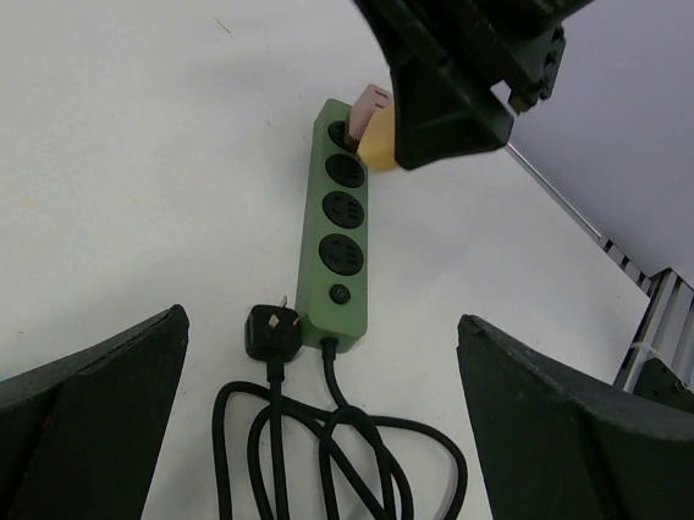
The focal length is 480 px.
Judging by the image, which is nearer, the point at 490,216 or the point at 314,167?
the point at 314,167

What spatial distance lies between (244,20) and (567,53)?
0.392m

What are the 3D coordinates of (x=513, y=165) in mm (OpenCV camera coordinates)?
(210, -119, 605)

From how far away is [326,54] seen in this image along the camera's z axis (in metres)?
0.552

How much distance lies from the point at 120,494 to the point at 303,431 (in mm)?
210

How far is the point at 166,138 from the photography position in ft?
1.261

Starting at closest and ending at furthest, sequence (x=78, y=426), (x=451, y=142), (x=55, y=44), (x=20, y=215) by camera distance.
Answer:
1. (x=78, y=426)
2. (x=451, y=142)
3. (x=20, y=215)
4. (x=55, y=44)

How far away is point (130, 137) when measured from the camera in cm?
36.9

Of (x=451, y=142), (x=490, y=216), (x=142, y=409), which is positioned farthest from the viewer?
(x=490, y=216)

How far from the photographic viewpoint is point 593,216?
664 mm

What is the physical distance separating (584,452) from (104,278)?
300 millimetres

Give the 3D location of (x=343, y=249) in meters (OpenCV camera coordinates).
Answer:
(-0.002, -0.008, 0.363)

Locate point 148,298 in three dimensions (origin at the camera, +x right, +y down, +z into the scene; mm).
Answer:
(-129, 25, 308)

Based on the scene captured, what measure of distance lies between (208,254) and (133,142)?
11.2cm

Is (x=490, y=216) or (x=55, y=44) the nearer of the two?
(x=55, y=44)

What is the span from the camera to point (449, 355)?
394 millimetres

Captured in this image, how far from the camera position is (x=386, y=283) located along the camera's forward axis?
0.406m

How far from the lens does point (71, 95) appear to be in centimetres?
36.5

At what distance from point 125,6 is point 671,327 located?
26.80 inches

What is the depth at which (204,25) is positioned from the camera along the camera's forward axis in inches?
19.01

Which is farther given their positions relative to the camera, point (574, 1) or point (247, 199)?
point (247, 199)

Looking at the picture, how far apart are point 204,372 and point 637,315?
492mm

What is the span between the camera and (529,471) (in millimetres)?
93
